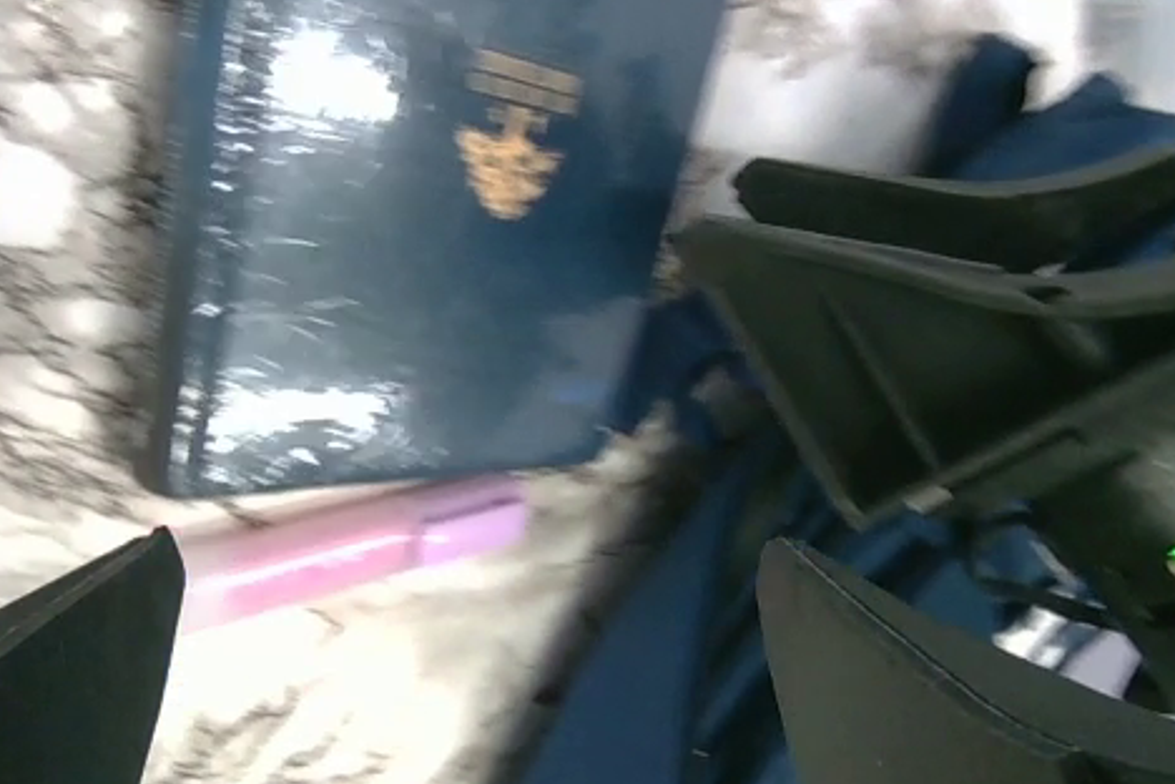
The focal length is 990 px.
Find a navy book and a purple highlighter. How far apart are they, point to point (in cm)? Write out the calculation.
Navy book: at (450, 21), depth ≈ 22.0 cm
Purple highlighter: at (300, 561), depth ≈ 26.2 cm
Offset in the image plane ≈ 13.3 cm
Depth offset = 26.2 − 22.0 = 4.2 cm
Straight-line distance = √(offset in the image plane² + depth offset²) = √(13.3² + 4.2²) = 13.9 cm
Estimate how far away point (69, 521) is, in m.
0.228
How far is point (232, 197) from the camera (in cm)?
20.3
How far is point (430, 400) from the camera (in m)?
0.260
